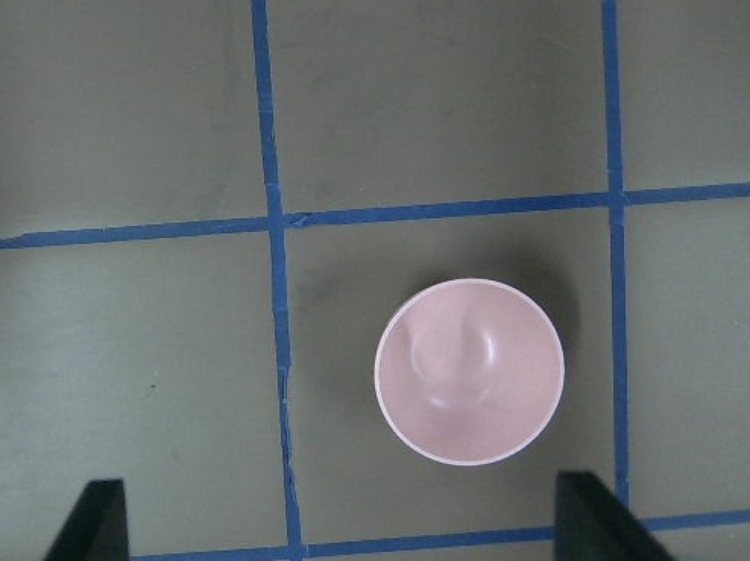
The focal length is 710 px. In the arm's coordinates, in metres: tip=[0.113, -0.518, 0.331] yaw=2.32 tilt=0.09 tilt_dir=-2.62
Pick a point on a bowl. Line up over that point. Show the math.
Bowl: at (471, 354)
Where the gripper would land: (297, 313)
Gap right in the image ≈ 0.118 m
Gap up in the image ≈ -0.030 m
Image right, in the arm's axes = (cos(yaw), sin(yaw)) = (cos(2.32), sin(2.32)) = (-0.681, 0.732)
Image up, in the arm's axes = (-sin(yaw), cos(yaw)) = (-0.732, -0.681)
Move = gap right × image right + gap up × image up = 0.118 × (-0.681, 0.732) + (-0.030) × (-0.732, -0.681) = (-0.058, 0.107) m
New position = tip + move = (0.113, -0.518) + (-0.058, 0.107) = (0.055, -0.411) m
Length of the move = √((-0.058)² + 0.107²) = 0.122 m
Lined up already (within 0.02 m)? 0.122 ≥ 0.02, so no
